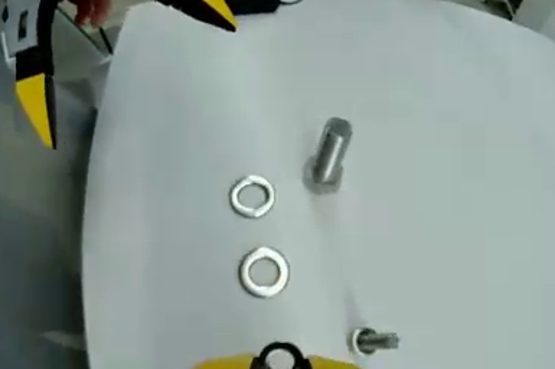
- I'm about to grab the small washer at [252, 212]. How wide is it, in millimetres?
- Roughly 35 mm
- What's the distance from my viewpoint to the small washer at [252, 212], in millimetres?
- Roughly 235 mm
